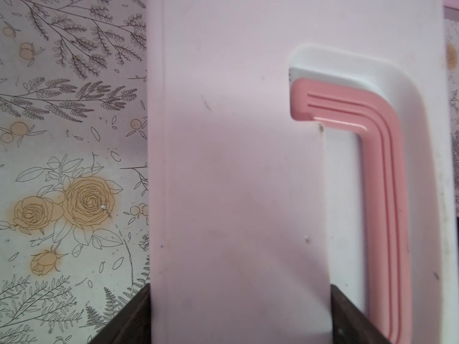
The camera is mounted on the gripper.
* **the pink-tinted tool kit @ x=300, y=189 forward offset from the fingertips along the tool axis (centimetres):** 1.3
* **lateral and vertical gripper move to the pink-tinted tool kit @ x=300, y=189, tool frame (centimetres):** right by 2.6 and up by 4.5
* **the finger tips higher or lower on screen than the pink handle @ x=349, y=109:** lower
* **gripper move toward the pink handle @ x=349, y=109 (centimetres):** right by 5.0, up by 7.2 and forward by 3.4
